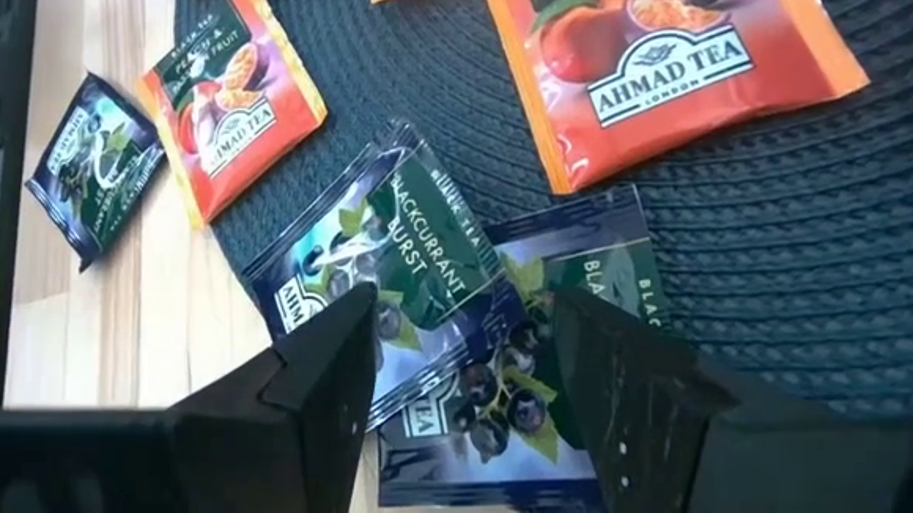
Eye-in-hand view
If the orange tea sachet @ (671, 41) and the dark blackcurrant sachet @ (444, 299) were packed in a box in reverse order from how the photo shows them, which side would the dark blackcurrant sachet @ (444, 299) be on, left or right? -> right
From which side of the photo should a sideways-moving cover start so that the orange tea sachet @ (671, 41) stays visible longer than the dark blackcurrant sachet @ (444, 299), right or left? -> left
